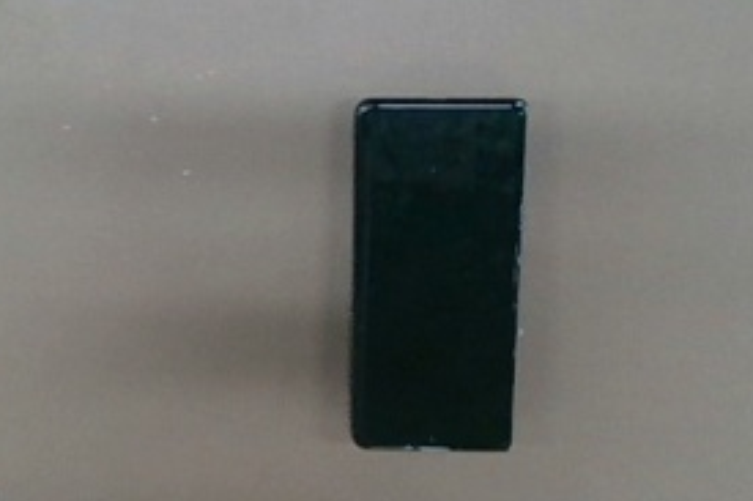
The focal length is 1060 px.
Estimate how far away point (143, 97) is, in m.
0.452
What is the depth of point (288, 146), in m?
0.457
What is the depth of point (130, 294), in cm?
47.2
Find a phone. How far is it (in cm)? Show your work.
Pixel: (439, 160)
Edge pixels: (432, 446), (441, 98)
Size in pixels = √((441 − 432)² + (446 − 98)²) = 348 px
Actual size ≈ 15.5 cm
Depth = focal length × actual size / size in pixels = 1060 × 15.5 / 348 = 47.2 cm
